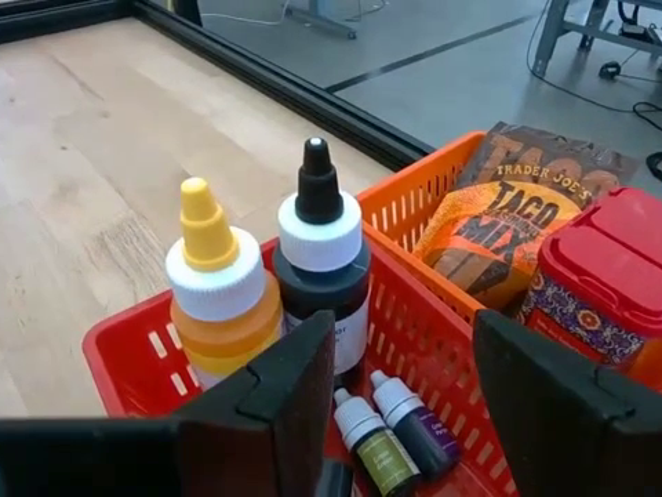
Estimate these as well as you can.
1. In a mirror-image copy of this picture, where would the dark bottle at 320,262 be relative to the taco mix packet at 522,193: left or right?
Right
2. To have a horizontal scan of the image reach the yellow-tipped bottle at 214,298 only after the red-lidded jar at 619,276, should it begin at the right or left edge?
Right
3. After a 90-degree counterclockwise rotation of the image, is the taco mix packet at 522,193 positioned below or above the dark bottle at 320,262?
Above
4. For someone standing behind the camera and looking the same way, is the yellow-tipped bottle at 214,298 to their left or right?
Left
